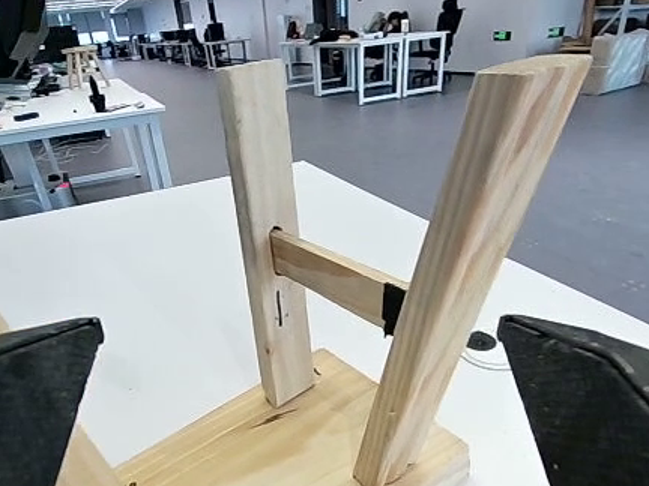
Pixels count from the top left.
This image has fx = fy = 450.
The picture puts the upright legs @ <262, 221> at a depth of 255 millimetres.
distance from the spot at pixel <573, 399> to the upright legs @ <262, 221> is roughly 198 millimetres
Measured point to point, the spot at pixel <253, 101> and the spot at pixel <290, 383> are 177 millimetres apart.
